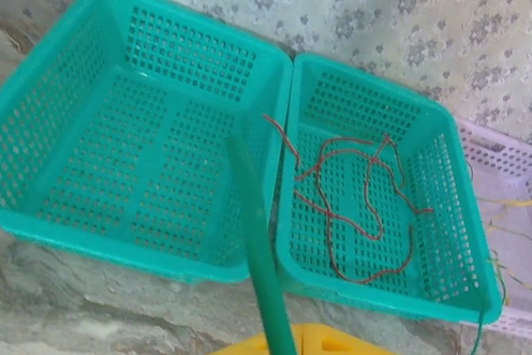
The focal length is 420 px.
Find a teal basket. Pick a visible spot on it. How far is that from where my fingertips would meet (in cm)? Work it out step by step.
Where the fingertips would meet: pixel (301, 347), depth ≈ 9.3 cm
Teal basket: pixel (93, 156), depth ≈ 48.6 cm
Forward = object depth - fingertip depth = 48.6 - 9.3 = 39.3 cm
Right of the fingertips ≈ -23.5 cm
Down from the fingertips ≈ -7.4 cm
Distance = √(forward² + right² + down²) = √(39.3² + (-23.5)² + (-7.4)²) = 46.4 cm
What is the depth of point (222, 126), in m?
0.589
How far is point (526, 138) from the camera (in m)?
0.734
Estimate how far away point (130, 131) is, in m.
0.524
